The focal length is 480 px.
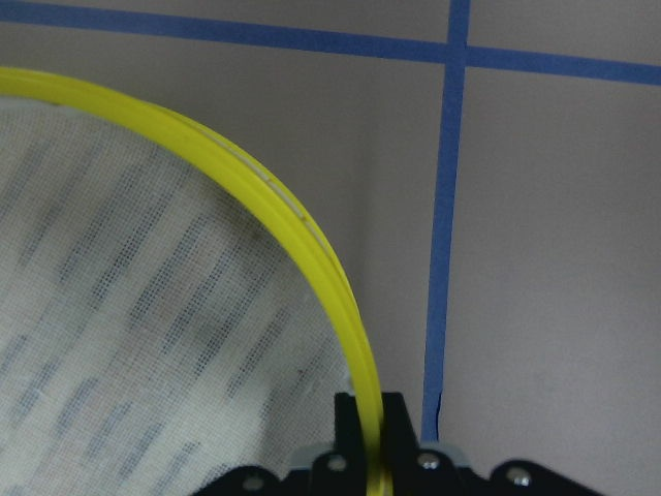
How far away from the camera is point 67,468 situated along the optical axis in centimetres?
17.2

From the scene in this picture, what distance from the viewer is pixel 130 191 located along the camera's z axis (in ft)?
0.518

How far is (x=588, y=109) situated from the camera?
23.9cm

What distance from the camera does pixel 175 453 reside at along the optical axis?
0.173m

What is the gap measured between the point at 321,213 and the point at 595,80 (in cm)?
15.3

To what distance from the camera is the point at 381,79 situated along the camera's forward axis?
23.1 centimetres

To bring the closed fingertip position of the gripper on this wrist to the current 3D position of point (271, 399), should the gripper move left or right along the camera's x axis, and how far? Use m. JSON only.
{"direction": "left", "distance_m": 0.034}

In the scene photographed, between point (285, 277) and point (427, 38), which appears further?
point (427, 38)

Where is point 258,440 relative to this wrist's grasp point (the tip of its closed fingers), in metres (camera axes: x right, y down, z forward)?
(-0.039, 0.011, 0.013)

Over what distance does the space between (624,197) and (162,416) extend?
238 millimetres

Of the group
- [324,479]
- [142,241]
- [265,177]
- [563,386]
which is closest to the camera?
[324,479]

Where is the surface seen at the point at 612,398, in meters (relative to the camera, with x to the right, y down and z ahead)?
(0.145, 0.081, 0.250)

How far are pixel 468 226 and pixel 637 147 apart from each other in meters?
0.097

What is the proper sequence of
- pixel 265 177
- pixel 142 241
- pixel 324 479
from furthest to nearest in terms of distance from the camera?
pixel 142 241
pixel 265 177
pixel 324 479

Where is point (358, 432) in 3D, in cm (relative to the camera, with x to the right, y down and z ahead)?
(0.6, 5.2, 13.2)

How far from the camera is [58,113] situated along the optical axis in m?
0.149

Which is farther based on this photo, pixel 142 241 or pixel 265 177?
pixel 142 241

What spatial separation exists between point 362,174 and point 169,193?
10.3 centimetres

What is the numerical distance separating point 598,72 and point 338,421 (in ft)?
0.703

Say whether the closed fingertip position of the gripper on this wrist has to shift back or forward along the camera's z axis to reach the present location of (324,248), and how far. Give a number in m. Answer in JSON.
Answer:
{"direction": "back", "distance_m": 0.019}

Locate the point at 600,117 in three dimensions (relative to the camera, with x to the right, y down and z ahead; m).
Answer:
(0.133, -0.064, 0.240)

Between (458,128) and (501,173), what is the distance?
31 millimetres

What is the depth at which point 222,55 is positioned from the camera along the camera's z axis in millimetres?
225

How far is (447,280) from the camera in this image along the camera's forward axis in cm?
24.0

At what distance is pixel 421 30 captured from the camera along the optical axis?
231 millimetres

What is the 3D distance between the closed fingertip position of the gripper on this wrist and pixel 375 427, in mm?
22
